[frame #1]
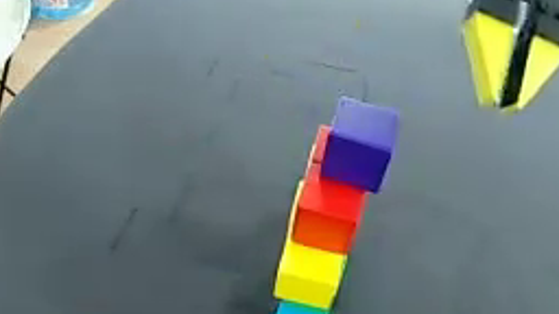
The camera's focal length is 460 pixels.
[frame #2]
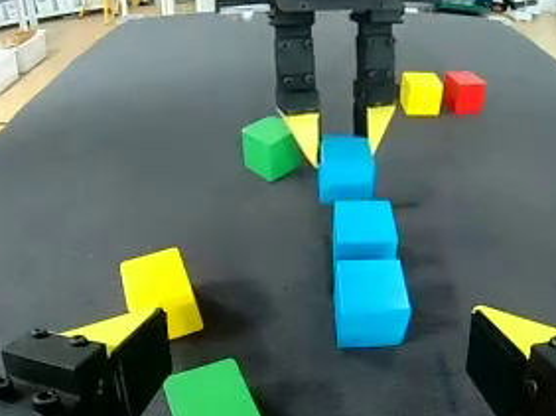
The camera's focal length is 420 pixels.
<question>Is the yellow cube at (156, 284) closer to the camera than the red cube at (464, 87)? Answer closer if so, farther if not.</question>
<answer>closer</answer>
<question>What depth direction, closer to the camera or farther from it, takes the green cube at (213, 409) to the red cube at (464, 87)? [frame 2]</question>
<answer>farther</answer>
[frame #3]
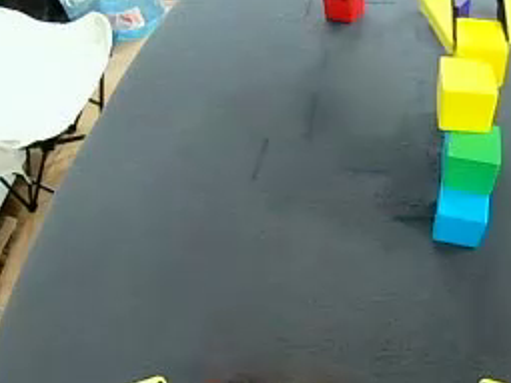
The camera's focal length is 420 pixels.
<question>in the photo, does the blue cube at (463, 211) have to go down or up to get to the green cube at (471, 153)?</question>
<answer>up</answer>
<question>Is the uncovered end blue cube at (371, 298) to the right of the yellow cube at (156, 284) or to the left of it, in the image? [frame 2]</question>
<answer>right</answer>
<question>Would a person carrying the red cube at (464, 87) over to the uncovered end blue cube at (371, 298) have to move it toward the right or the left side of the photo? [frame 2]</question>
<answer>left</answer>
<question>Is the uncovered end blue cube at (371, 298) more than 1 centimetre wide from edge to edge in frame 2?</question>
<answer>yes</answer>
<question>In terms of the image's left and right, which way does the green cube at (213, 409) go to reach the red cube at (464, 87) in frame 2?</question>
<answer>right</answer>
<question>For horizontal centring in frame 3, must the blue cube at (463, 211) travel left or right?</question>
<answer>left</answer>
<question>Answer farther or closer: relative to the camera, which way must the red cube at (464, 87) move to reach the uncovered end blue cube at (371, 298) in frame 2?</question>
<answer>closer</answer>
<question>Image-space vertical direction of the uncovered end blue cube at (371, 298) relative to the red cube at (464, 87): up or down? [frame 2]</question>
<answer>down</answer>
